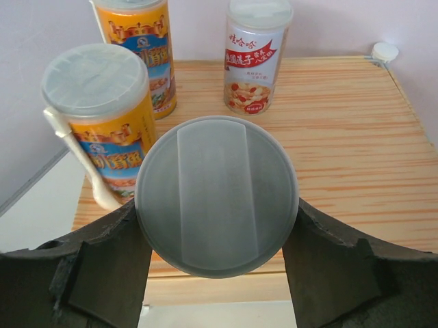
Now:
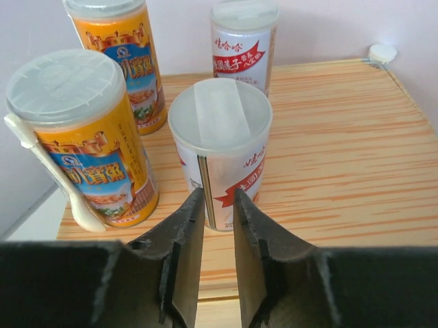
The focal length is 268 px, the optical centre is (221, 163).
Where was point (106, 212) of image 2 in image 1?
[123, 193]
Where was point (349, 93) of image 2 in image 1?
[350, 90]
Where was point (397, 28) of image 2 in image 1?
[401, 28]
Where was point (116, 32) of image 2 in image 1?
[138, 23]
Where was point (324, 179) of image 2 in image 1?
[321, 172]
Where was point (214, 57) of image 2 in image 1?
[227, 50]
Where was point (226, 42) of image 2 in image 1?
[240, 39]
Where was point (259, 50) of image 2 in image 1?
[271, 48]
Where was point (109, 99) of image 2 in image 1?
[137, 95]
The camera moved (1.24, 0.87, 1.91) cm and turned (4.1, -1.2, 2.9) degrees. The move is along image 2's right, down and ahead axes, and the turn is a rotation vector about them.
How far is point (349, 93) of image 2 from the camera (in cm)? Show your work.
In image 1: (350, 90)
Lens distortion: small
Corrected for the turn = (350, 90) rotated by (-4.1, 1.2, -2.9) degrees = (351, 103)
Shift in y = 103 − 93 = 10 px
Pixels from centre = 103 − 163 = -60 px
Depth = (focal length × move down − pixels from centre × move ahead) / shift = (268 × 0.87 − (-60) × 1.91) / 10 = (233.16 − (-114.6)) / 10 = 347.76 / 10 = 34.8 cm
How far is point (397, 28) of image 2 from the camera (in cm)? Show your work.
In image 1: (401, 28)
Lens distortion: small
Corrected for the turn = (401, 28) rotated by (-4.1, 1.2, -2.9) degrees = (396, 41)
Shift in y = 41 − 28 = 13 px
Pixels from centre = 41 − 163 = -122 px
Depth = (focal length × move down − pixels from centre × move ahead) / shift = (268 × 0.87 − (-122) × 1.91) / 13 = (233.16 − (-233.02)) / 13 = 466.18 / 13 = 35.9 cm
